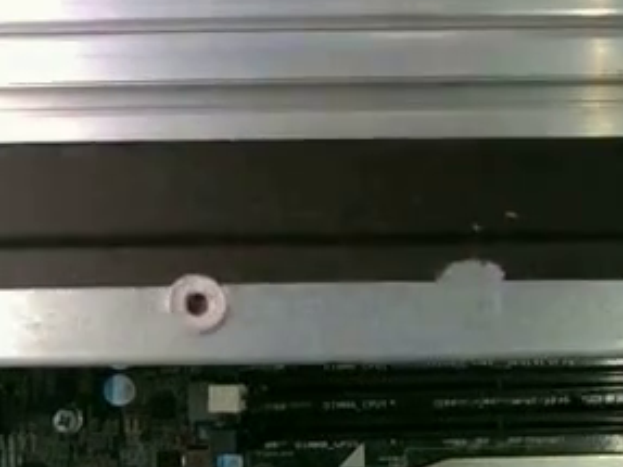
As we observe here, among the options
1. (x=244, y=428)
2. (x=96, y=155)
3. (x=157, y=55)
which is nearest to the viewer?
(x=96, y=155)

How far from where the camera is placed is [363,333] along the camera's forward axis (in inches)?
2.81

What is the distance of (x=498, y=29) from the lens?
252 mm

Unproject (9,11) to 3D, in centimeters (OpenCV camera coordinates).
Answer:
(-8.6, -6.3, 24.5)

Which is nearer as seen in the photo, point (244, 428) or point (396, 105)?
point (244, 428)

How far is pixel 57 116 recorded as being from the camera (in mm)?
248

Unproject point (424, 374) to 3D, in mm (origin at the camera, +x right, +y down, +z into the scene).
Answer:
(28, 36, 219)

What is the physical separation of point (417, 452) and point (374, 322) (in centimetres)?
15.8

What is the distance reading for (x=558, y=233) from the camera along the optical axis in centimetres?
7.1

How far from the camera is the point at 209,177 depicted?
0.070m

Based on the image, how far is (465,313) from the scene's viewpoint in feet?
0.235

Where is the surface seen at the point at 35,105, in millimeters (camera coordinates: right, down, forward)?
(-80, -37, 247)

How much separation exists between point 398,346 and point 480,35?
7.78 inches

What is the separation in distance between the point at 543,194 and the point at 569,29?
199 millimetres

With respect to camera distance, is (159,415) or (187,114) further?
(187,114)

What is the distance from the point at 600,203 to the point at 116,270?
40 mm

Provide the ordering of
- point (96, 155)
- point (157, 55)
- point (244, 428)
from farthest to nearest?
point (157, 55)
point (244, 428)
point (96, 155)

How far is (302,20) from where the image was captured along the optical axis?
250mm

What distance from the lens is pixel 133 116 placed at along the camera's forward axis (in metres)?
0.249

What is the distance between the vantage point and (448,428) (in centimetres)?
21.9

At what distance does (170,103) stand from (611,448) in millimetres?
153

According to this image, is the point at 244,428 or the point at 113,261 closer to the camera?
the point at 113,261
